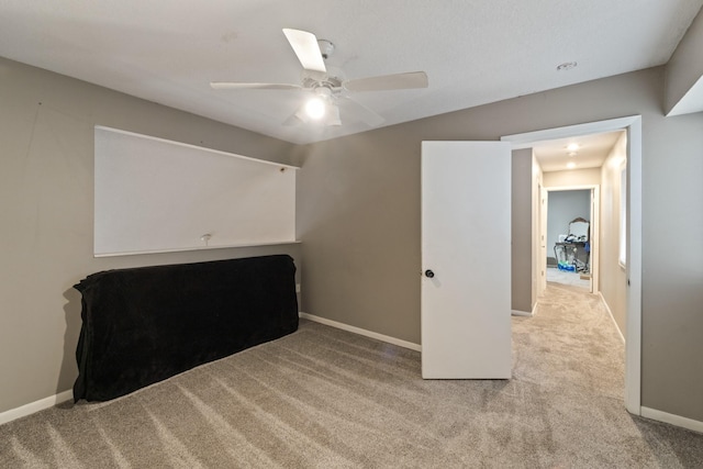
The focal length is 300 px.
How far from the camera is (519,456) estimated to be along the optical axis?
66.4 inches

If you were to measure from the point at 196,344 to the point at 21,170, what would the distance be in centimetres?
185

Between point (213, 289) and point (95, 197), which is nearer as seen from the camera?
point (95, 197)

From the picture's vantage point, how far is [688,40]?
1.66 metres

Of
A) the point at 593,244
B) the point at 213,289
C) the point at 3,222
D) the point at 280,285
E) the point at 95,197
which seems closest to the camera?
the point at 3,222

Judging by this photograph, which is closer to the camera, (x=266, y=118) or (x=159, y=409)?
(x=159, y=409)

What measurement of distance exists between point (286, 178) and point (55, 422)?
10.3 ft

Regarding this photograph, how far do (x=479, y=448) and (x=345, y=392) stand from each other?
0.99m

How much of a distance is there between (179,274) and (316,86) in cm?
213

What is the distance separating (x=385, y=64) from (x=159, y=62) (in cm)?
157

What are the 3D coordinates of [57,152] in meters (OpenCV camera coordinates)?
(-2.19, -0.61, 2.22)

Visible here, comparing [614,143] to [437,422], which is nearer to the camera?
[437,422]

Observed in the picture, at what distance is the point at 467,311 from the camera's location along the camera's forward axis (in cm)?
260

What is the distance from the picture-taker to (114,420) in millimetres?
2014

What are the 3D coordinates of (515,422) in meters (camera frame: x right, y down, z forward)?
(1.09, 1.25, 1.97)

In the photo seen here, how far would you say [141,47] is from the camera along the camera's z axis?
1902 mm

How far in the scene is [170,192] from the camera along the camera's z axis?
295 cm

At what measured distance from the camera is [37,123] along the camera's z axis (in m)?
2.13

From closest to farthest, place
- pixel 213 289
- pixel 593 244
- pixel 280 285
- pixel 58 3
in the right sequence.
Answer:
pixel 58 3, pixel 213 289, pixel 280 285, pixel 593 244

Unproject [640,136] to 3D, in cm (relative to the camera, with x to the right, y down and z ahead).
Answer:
(199, -67, 204)

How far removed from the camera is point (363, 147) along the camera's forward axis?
3.52m

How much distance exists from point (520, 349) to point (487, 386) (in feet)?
3.12

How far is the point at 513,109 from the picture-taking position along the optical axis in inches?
101
